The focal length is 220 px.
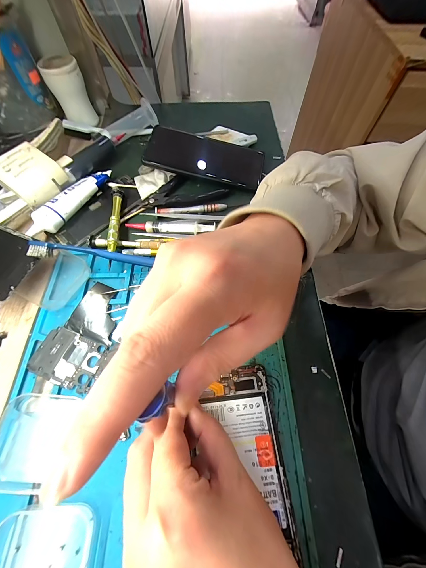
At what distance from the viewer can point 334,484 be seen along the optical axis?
0.174 m

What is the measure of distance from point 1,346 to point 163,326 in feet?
0.830

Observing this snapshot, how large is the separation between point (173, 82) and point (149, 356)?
7.956ft

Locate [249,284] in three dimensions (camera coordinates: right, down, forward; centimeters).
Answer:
(1.6, 0.0, 9.7)

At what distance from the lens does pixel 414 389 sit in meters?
0.266

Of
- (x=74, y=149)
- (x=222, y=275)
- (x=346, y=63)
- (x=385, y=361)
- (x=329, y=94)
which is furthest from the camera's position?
(x=329, y=94)

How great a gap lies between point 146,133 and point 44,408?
0.410m

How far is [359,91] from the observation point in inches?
23.63

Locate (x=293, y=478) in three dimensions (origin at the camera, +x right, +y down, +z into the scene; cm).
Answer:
(6.3, 15.0, 17.2)

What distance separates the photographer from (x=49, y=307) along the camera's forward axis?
0.766 ft

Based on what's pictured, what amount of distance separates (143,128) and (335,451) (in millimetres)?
497

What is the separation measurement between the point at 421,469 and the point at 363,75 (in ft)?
2.643

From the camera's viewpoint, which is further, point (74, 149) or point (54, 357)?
point (74, 149)

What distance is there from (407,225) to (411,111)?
52.3 centimetres

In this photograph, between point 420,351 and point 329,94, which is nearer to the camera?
point 420,351

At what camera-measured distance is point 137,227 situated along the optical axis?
0.923ft

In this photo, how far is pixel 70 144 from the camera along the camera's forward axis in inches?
14.82

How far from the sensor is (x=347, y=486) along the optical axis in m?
0.173

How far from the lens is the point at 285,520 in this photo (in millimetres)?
157

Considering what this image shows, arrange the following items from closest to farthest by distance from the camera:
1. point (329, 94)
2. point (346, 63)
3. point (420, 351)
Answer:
point (420, 351)
point (346, 63)
point (329, 94)

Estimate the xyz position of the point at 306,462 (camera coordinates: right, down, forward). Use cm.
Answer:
(7.6, 14.4, 17.9)

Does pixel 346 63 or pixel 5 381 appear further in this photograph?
pixel 346 63

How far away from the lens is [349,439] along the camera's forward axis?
0.186 m
